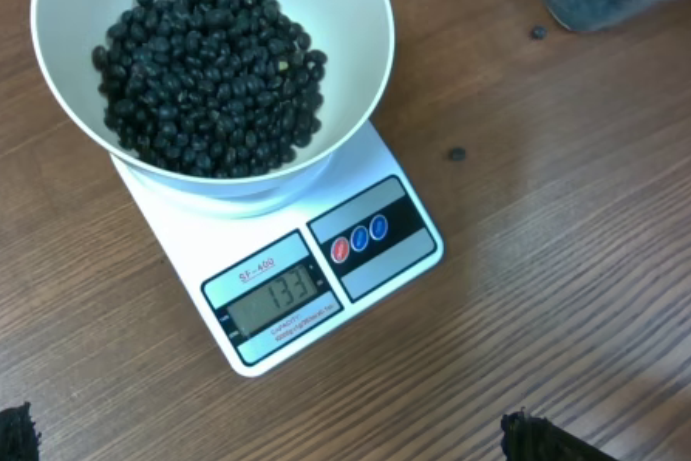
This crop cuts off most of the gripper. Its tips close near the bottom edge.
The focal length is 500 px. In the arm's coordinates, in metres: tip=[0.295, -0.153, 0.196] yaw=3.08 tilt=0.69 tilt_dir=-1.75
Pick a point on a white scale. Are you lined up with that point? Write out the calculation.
White scale: at (288, 259)
Spot straight below the gripper: (243, 397)
Offset right in the picture ~ 0.023 m
Offset up in the picture ~ 0.080 m
Picture right, in the arm's axes = (cos(yaw), sin(yaw)) = (cos(3.08), sin(3.08)) = (-0.998, 0.062)
Picture up, in the arm's axes = (-sin(yaw), cos(yaw)) = (-0.062, -0.998)
Move = offset right * picture right + offset up * picture up = 0.023 * (-0.998, 0.062) + 0.080 * (-0.062, -0.998) = (-0.028, -0.078) m
New position = tip + move = (0.295, -0.153) + (-0.028, -0.078) = (0.267, -0.231) m
Length of the move = sqrt((-0.028)**2 + (-0.078)**2) = 0.083 m
Lined up (within 0.02 m)? 0.083 >= 0.02, so no
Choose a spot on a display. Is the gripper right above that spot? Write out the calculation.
Display: at (288, 291)
Spot straight below the gripper: (243, 397)
Offset right in the picture ~ 0.024 m
Offset up in the picture ~ 0.062 m
Picture right, in the arm's axes = (cos(yaw), sin(yaw)) = (cos(3.08), sin(3.08)) = (-0.998, 0.062)
Picture up, in the arm's axes = (-sin(yaw), cos(yaw)) = (-0.062, -0.998)
Move = offset right * picture right + offset up * picture up = 0.024 * (-0.998, 0.062) + 0.062 * (-0.062, -0.998) = (-0.028, -0.060) m
New position = tip + move = (0.295, -0.153) + (-0.028, -0.060) = (0.267, -0.213) m
Length of the move = sqrt((-0.028)**2 + (-0.060)**2) = 0.066 m
Lined up (within 0.02 m)? 0.066 >= 0.02, so no
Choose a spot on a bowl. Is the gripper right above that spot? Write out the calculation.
Bowl: at (343, 13)
Spot straight below the gripper: (243, 397)
Offset right in the picture ~ 0.047 m
Offset up in the picture ~ 0.206 m
Picture right, in the arm's axes = (cos(yaw), sin(yaw)) = (cos(3.08), sin(3.08)) = (-0.998, 0.062)
Picture up, in the arm's axes = (-sin(yaw), cos(yaw)) = (-0.062, -0.998)
Move = offset right * picture right + offset up * picture up = 0.047 * (-0.998, 0.062) + 0.206 * (-0.062, -0.998) = (-0.060, -0.203) m
New position = tip + move = (0.295, -0.153) + (-0.060, -0.203) = (0.235, -0.356) m
Length of the move = sqrt((-0.060)**2 + (-0.203)**2) = 0.212 m
Lined up (within 0.02 m)? 0.212 >= 0.02, so no
